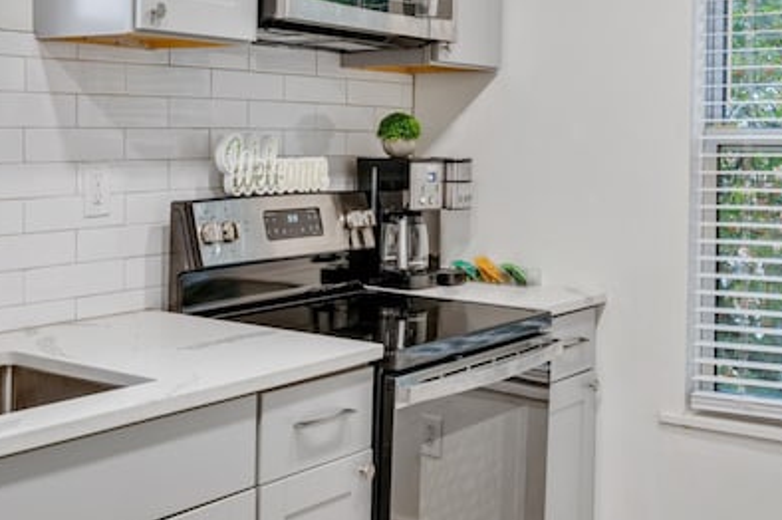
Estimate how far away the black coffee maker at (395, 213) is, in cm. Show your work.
Edges: (398, 158), (398, 285)
Real span ≈ 36.2 cm
Span in the image = 285 - 158 = 127 px
Focal length ≈ 1140 px
Depth = focal length × real span / span in the image = 1140 × 36.2 / 127 = 324.9 cm
